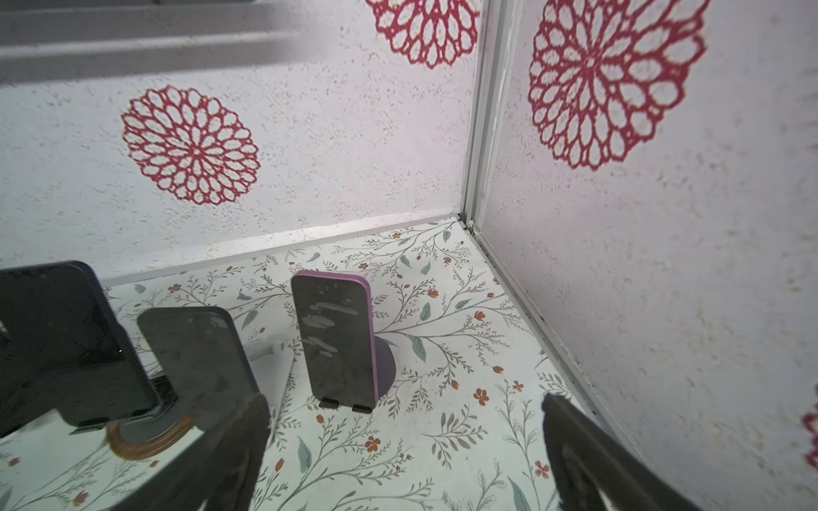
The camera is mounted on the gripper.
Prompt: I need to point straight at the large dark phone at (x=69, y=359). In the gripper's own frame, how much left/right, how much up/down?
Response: 28.4 centimetres to the left / 10.0 centimetres down

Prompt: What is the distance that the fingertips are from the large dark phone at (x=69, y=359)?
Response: About 32.3 centimetres

